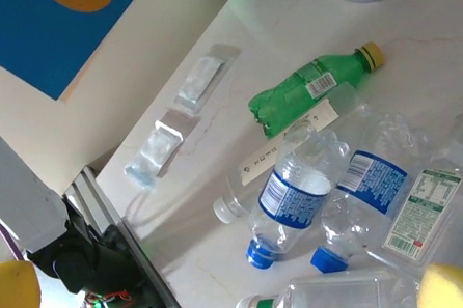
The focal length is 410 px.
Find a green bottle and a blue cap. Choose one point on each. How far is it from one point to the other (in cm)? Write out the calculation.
Green bottle: pixel (277, 106), depth ≈ 46.4 cm
Blue cap: pixel (259, 255), depth ≈ 41.8 cm
Offset in the image plane ≈ 15.9 cm
Depth offset = 46.4 - 41.8 = 4.6 cm
Distance = sqrt(offset in the image plane^2 + depth offset^2) = sqrt(15.9^2 + 4.6^2) = 16.6 cm
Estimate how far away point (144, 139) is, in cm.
73.3
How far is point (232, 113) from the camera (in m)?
0.61
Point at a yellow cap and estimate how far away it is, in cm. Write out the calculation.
Location: (372, 51)
Edge pixels: (366, 43), (379, 66)
Apparent size = sqrt((379 - 366)^2 + (66 - 43)^2) = 26 px
Physical size ≈ 3.1 cm
Distance from the camera = focal length * physical size / apparent size = 410 * 3.1 / 26 = 48.9 cm
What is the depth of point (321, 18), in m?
0.59
